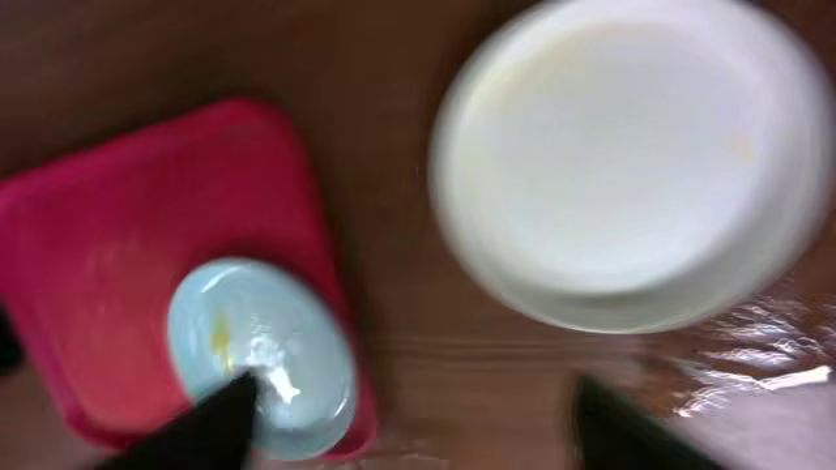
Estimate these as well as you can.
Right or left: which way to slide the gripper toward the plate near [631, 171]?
Right

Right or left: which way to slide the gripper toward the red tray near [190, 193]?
Left

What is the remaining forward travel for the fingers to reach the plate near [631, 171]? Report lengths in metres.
Around 0.16 metres

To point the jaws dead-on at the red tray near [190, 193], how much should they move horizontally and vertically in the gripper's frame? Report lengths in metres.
0.19 metres to the left / 0.05 metres down

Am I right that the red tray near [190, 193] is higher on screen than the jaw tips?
Yes

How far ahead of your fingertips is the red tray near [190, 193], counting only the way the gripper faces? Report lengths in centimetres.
Around 27 centimetres

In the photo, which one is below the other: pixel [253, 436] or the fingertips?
Pixel [253, 436]

